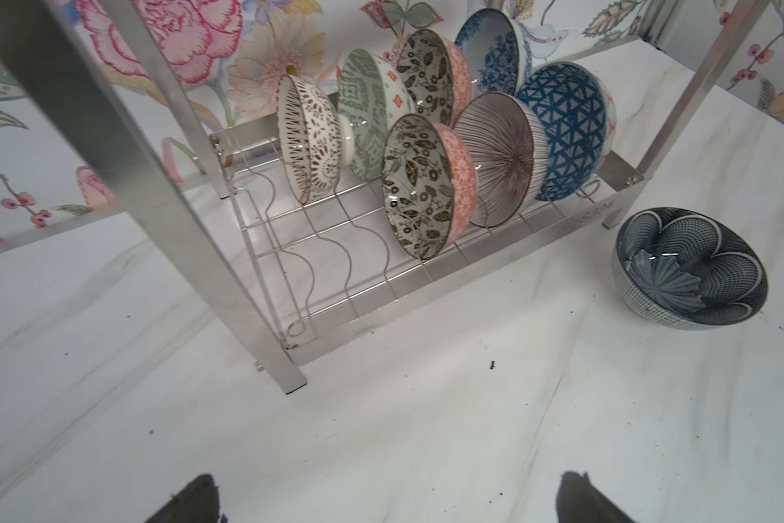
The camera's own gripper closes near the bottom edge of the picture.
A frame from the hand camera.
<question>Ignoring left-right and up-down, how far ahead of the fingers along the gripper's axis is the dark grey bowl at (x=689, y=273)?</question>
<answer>9.5 inches</answer>
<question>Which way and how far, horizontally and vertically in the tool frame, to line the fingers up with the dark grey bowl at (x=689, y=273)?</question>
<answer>right: 11.5 inches, then down: 1.6 inches</answer>
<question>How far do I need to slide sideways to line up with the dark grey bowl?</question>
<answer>right: 11.5 inches</answer>
